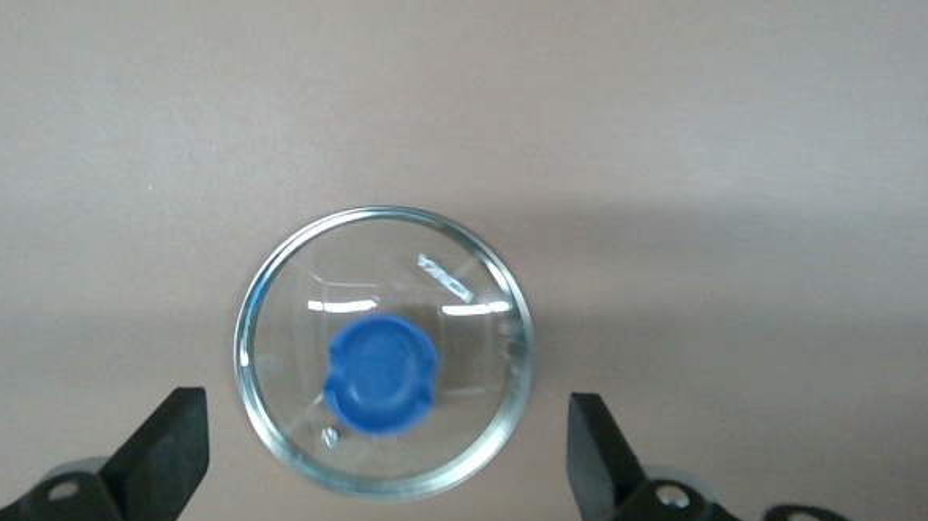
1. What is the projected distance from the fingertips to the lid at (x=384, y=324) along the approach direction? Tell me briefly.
About 14.4 cm, forward only.
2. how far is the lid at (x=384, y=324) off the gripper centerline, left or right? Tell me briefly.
About 1.1 cm to the left.
